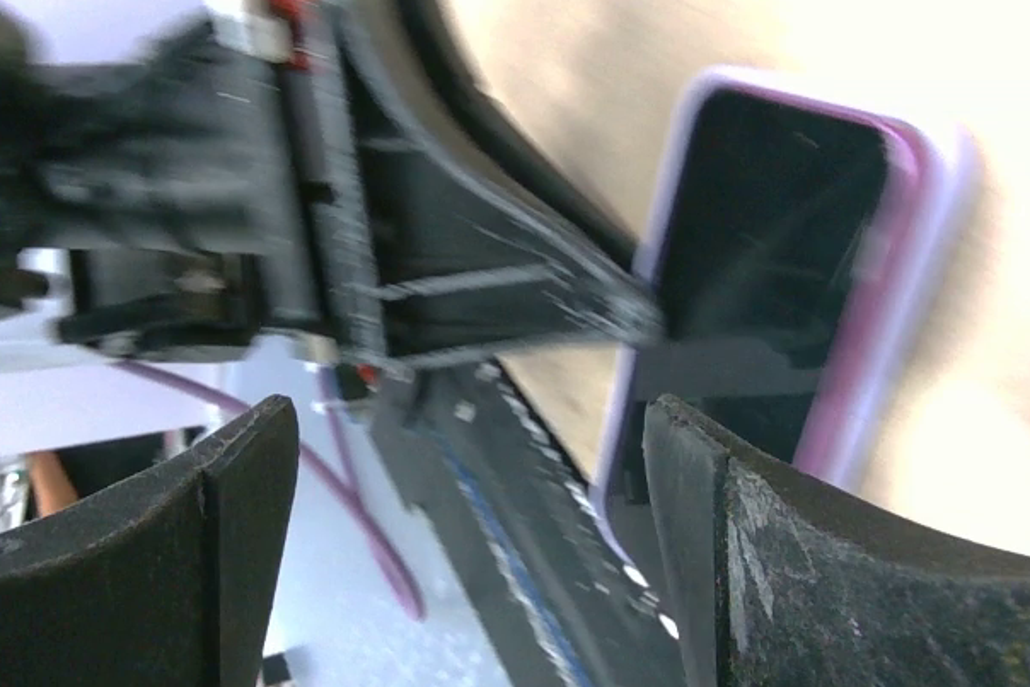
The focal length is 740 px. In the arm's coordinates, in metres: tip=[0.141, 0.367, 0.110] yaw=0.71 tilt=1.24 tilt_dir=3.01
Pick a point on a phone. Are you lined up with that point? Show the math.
Phone: pixel (814, 186)
Where the gripper would land if lowered vertically: (760, 377)
Gap right in the image ≈ 0.014 m
Gap up in the image ≈ 0.046 m
Image right, in the arm's axes = (cos(yaw), sin(yaw)) = (cos(0.71), sin(0.71)) = (0.758, 0.652)
Image up, in the arm's axes = (-sin(yaw), cos(yaw)) = (-0.652, 0.758)
Move = gap right × image right + gap up × image up = 0.014 × (0.758, 0.652) + 0.046 × (-0.652, 0.758) = (-0.019, 0.044) m
Target = tip + move = (0.141, 0.367) + (-0.019, 0.044) = (0.122, 0.411) m
Distance to move = √((-0.019)² + 0.044²) = 0.048 m
Lined up (within 0.02 m)? 0.048 ≥ 0.02, so no
